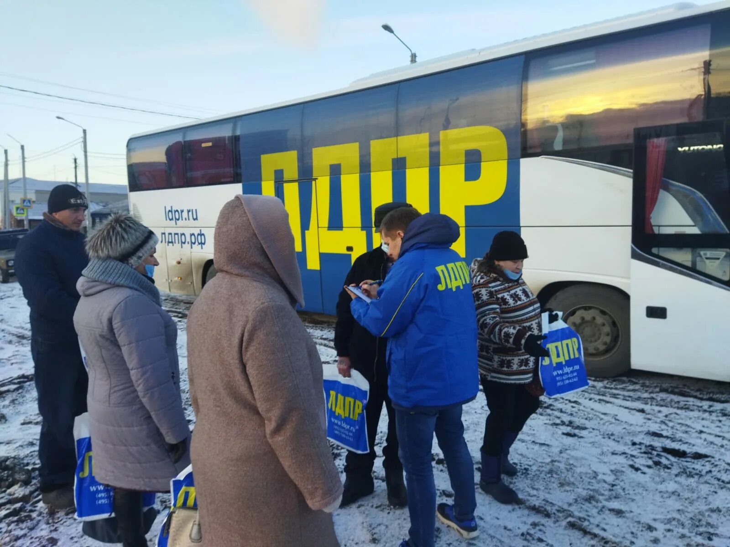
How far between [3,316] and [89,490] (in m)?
9.91

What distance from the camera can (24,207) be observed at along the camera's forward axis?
29.5 m

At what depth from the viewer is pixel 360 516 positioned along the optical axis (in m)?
3.21

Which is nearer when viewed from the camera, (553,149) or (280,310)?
(280,310)

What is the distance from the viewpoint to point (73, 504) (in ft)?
11.1

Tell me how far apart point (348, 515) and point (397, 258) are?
62.4 inches

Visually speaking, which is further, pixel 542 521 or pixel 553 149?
pixel 553 149

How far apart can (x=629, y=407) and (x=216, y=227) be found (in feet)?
15.0

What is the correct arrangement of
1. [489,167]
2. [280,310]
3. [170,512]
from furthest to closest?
[489,167]
[170,512]
[280,310]

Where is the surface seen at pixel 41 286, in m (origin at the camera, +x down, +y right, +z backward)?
(0.08, -1.87, -3.10)

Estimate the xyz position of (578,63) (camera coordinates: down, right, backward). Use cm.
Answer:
(-224, 228, -573)

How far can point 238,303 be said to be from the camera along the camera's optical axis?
5.05 ft

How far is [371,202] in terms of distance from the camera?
24.5ft

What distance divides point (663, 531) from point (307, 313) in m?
7.82

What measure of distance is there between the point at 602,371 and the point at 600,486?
2.62 m

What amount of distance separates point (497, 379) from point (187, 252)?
27.4 ft

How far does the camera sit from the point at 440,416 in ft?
9.00

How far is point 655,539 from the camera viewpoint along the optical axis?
292 cm

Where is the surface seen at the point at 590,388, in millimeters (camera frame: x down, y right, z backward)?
(1190, 2335, -5578)

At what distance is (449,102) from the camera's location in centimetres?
666

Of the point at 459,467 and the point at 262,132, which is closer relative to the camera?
the point at 459,467

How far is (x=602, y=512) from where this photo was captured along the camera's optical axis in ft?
10.5

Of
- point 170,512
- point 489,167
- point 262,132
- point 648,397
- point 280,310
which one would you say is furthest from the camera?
point 262,132
